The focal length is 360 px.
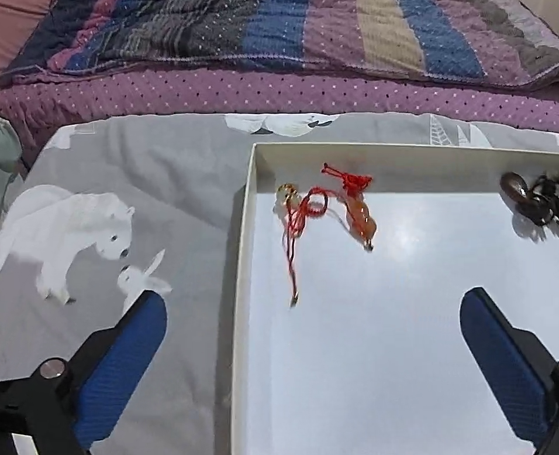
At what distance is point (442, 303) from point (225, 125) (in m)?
0.245

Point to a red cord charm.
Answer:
[303,211]

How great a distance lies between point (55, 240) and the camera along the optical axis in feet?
0.864

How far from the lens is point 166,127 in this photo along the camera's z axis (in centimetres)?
33.2

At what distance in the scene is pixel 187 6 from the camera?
1.061 meters

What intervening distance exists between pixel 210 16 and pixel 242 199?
98.2cm

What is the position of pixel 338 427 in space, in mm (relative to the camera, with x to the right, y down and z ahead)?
(32, 118, 186)

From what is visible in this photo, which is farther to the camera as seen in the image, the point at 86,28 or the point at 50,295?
the point at 86,28

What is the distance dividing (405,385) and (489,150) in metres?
0.202

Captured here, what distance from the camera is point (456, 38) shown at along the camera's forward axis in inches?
33.18

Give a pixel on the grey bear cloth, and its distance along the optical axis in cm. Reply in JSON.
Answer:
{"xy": [95, 230], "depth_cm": 26.9}

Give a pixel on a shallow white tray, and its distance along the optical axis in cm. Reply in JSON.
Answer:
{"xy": [242, 265], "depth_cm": 22.1}

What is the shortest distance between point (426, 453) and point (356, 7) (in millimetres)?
1184

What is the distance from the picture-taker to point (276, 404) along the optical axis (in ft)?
0.642

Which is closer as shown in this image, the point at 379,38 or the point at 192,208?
the point at 192,208

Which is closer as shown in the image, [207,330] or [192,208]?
[207,330]

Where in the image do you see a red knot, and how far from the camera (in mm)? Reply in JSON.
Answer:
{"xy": [354, 184], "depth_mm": 271}

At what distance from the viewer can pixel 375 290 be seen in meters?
0.235

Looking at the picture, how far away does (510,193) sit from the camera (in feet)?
0.882

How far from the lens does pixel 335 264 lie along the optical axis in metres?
0.247

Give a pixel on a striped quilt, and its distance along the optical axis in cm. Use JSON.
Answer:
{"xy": [311, 19], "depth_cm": 93.9}

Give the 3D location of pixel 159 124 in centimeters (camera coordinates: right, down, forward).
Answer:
(-12.2, -10.0, 33.7)
